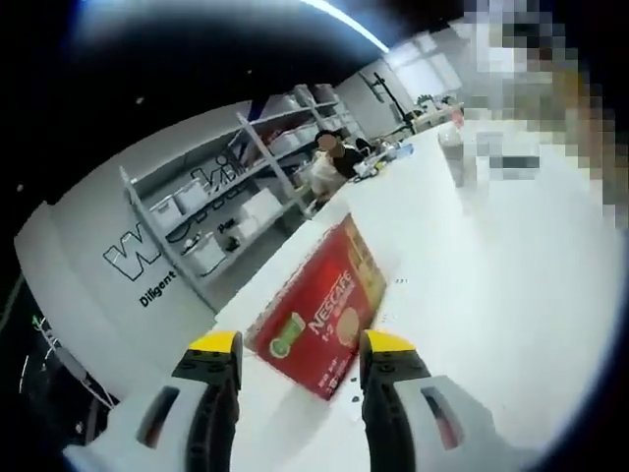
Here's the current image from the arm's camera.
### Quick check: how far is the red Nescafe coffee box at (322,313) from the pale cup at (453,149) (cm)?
52.8 cm

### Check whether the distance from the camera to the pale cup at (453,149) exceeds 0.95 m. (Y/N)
N

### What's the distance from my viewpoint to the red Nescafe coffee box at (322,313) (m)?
0.248 m

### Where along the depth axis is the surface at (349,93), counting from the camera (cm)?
421.5 cm

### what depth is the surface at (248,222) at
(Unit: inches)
82.0 in

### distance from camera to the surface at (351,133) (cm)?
385.0 cm

